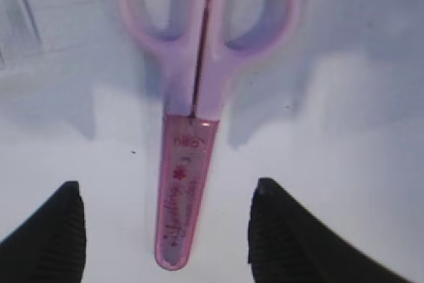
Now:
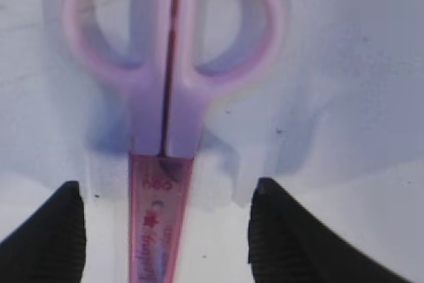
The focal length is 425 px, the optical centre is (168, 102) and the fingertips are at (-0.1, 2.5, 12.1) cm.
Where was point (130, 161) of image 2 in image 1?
[164, 121]
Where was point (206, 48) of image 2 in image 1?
[234, 26]
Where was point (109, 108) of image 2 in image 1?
[149, 74]
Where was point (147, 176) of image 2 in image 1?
[178, 134]
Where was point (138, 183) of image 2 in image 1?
[170, 140]
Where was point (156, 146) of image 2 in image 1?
[187, 108]
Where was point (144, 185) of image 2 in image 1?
[175, 142]
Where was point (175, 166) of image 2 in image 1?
[203, 127]
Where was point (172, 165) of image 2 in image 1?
[200, 126]
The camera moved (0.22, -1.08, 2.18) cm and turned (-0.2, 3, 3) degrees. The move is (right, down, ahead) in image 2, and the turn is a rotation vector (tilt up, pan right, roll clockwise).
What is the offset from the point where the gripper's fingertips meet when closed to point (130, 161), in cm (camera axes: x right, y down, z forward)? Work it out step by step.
Match in image 1: (164, 121)
Lens distortion: small
Corrected for the turn = (164, 121) rotated by (0.2, -3, -3) degrees = (143, 120)
Disparity in y = 120 - 161 = -41 px
Pixels from centre = 120 - 102 = 18 px
Depth = (focal length * move down - pixels from centre * move ahead) / disparity = (425 * (-1.08) - 18 * 2.18) / (-41) = (-459 - 39.24) / (-41) = -498.24 / (-41) = 12.2 cm
Right of the camera = (x - centre x) * depth / focal length = (130 - 168) * 12.2 / 425 = -1.1 cm
Down from the camera = (y - centre y) * depth / focal length = (161 - 102) * 12.2 / 425 = 1.7 cm
From the fingertips = (right, down, depth) - fingertips = (-1.1, 1.7, 12.2) - (-0.1, 2.5, 12.1) = (-1.0, -0.8, 0.1) cm
Would the fingertips close on that exact spot? yes
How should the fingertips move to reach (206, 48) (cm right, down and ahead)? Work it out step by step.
Match in image 1: (234, 26)
Lens distortion: small
Corrected for the turn = (234, 26) rotated by (0.2, -3, -3) degrees = (207, 22)
Disparity in y = 22 - 48 = -26 px
Pixels from centre = 22 - 102 = -80 px
Depth = (focal length * move down - pixels from centre * move ahead) / disparity = (425 * (-1.08) - (-80) * 2.18) / (-26) = (-459 - (-174.4)) / (-26) = -284.6 / (-26) = 10.9 cm
Right of the camera = (x - centre x) * depth / focal length = (206 - 168) * 10.9 / 425 = 1.0 cm
Down from the camera = (y - centre y) * depth / focal length = (48 - 102) * 10.9 / 425 = -1.4 cm
From the fingertips = (right, down, depth) - fingertips = (1.0, -1.4, 10.9) - (-0.1, 2.5, 12.1) = (1.1, -3.9, -1.2) cm
Would the fingertips close on that exact spot? no
